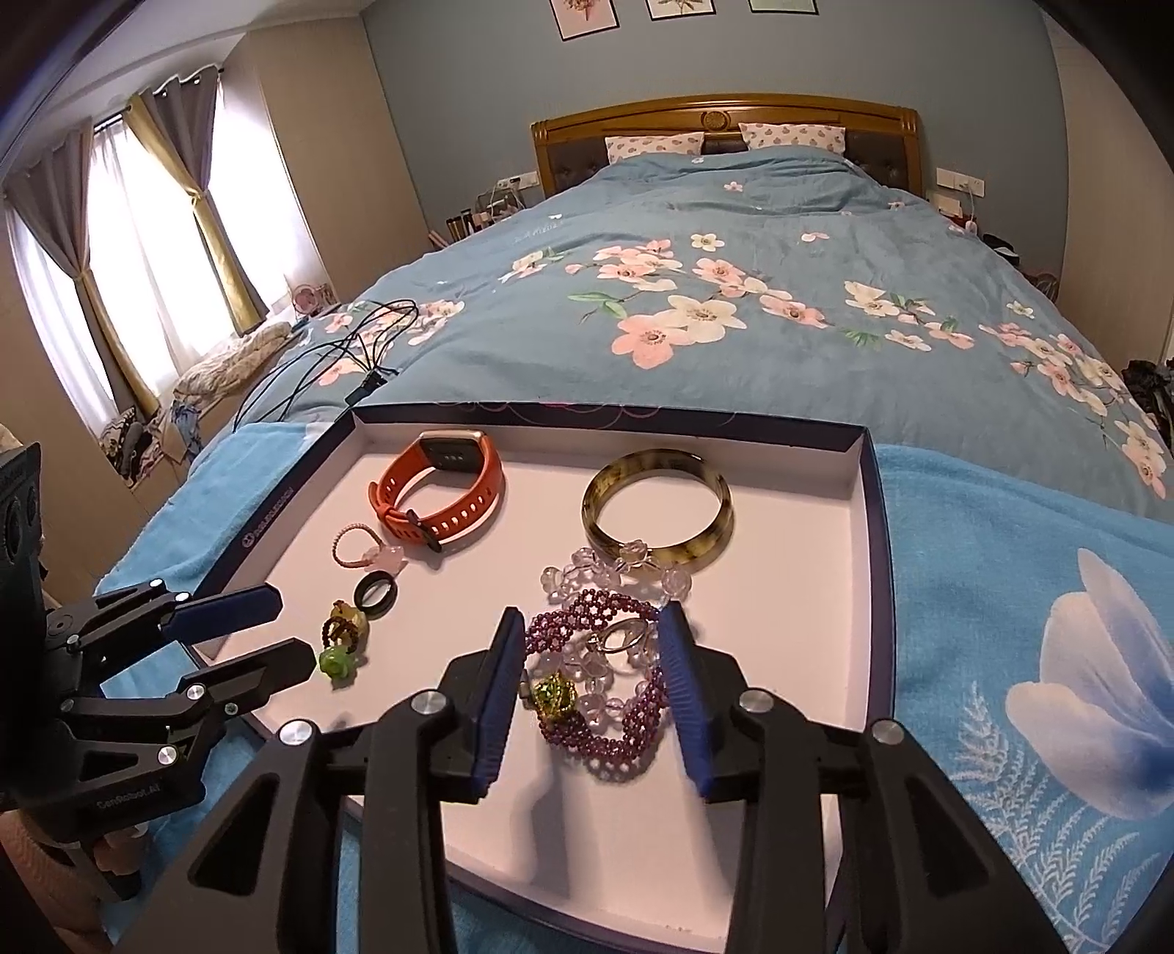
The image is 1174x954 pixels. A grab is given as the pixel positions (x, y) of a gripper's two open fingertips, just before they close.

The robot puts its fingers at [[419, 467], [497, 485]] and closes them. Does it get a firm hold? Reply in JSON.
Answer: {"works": false, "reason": "too_narrow"}

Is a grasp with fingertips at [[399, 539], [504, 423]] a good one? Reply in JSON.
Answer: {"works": false, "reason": "blocked"}

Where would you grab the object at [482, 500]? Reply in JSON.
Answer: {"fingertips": [[368, 511], [513, 456]]}

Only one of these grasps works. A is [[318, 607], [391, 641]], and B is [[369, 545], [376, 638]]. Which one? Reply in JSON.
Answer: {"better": "A", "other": "slips"}

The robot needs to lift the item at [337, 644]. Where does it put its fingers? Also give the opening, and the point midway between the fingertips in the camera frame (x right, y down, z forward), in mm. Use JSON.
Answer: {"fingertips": [[326, 613], [382, 629]], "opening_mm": 38, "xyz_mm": [-104, 50, 174]}

